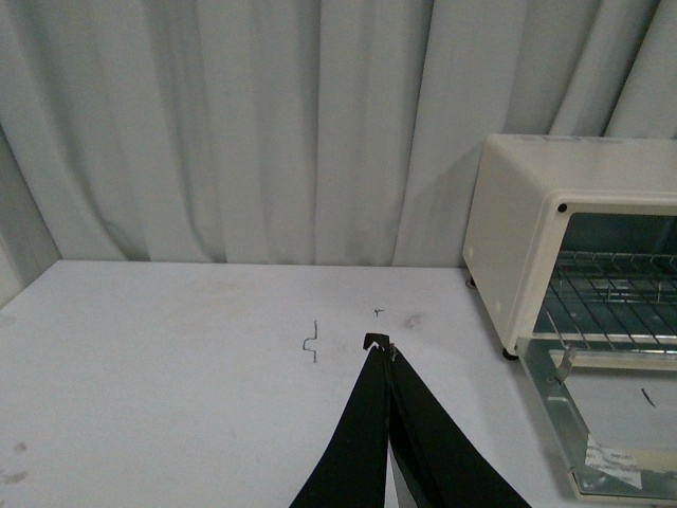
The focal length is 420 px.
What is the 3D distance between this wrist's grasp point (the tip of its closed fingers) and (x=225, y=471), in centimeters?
30.9

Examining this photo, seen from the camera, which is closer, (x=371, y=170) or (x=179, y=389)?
(x=179, y=389)

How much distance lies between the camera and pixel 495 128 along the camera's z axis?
50.4 cm

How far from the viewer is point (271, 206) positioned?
22.44 inches

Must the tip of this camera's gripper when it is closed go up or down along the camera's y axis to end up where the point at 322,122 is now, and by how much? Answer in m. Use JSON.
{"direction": "up", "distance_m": 0.184}

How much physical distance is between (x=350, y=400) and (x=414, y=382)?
14 millimetres

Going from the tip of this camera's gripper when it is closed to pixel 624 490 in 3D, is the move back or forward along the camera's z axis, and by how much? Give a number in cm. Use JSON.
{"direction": "forward", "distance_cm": 18.6}

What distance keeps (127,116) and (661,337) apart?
0.639 metres

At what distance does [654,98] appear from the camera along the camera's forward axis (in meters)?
0.479

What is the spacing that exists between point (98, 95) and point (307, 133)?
252 mm

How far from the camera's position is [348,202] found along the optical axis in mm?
561

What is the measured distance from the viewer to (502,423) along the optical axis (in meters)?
0.389

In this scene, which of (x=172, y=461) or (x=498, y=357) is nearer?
(x=172, y=461)

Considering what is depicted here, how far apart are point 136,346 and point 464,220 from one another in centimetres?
43.8

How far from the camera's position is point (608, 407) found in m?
0.397

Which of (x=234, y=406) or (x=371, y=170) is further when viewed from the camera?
(x=371, y=170)

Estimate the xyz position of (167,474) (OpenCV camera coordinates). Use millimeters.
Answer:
(-141, 177, 346)

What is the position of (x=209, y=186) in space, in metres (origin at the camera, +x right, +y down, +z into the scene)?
(-0.170, -0.097, 0.560)

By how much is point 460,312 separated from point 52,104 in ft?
1.826

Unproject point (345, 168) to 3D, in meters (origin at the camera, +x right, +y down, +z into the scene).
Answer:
(0.009, -0.115, 0.533)

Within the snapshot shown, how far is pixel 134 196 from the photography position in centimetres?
56.2

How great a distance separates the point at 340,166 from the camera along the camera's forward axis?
531 millimetres

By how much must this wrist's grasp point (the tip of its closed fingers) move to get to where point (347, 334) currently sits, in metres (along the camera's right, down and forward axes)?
(0.002, 0.067, 0.397)

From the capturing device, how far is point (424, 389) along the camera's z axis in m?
0.081

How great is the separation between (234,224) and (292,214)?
8.2cm
